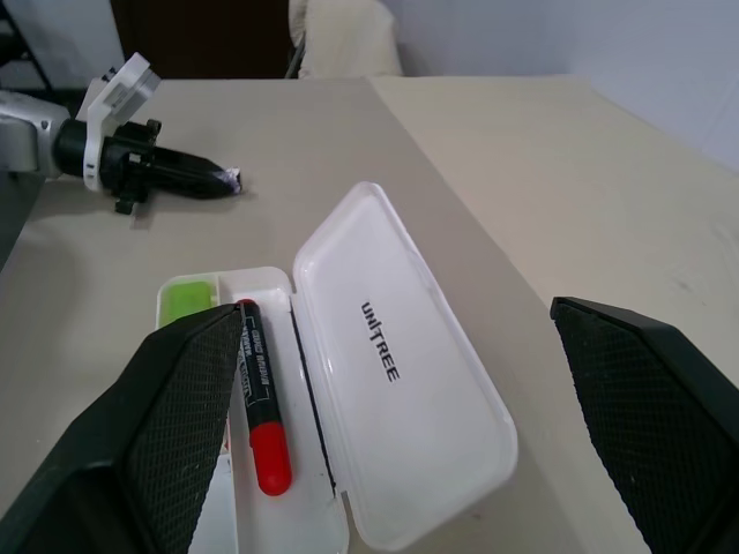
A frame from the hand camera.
1. Which one's nearer, point (x=49, y=186) or point (x=91, y=285)?
point (x=91, y=285)
2. How far is point (x=172, y=478) from me, looking through this camera? (Unit: millimetres) Leave out the unit.
65
3. I'd like the distance from the camera to point (x=492, y=421). (Unit: millimetres) Leave out the unit.
174
4. Compute the depth of point (x=82, y=359) in camera coordinates. (Unit: millimetres) Leave out the unit.
272
5. Checking: how far is point (x=234, y=210) from my camera right now? (Unit: millimetres) Leave out the unit.
391
